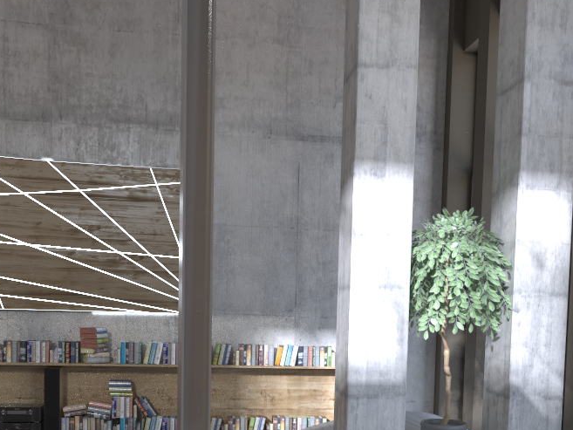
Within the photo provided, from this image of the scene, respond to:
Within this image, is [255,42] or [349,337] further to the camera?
[255,42]

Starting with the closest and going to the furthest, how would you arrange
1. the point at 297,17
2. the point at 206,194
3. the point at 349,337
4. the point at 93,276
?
the point at 206,194 < the point at 349,337 < the point at 93,276 < the point at 297,17

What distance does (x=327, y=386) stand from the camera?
8.32 m

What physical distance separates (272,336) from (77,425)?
2.22m

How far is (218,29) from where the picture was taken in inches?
338

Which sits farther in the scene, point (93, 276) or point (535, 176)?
point (93, 276)

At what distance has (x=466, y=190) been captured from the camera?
8539mm

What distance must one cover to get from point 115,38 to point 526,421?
575 centimetres

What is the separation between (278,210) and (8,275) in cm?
284

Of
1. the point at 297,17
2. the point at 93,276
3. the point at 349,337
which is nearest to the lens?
the point at 349,337

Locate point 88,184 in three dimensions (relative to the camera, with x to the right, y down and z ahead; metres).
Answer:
(-2.02, -0.29, 8.25)

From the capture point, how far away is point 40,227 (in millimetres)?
8087

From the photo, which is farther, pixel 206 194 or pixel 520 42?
pixel 520 42

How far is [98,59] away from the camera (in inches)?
332

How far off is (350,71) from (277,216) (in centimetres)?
323

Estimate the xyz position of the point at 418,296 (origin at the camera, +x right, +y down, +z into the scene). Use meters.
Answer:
(0.89, 0.54, 5.14)

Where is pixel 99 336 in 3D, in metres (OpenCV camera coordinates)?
(-1.89, 1.23, 7.82)

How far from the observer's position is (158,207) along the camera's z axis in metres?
8.31

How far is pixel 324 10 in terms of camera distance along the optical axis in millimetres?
8735

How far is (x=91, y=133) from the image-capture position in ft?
27.4

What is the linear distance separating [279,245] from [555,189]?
3755 millimetres

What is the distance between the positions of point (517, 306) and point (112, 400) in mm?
4485

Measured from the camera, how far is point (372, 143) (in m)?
5.14
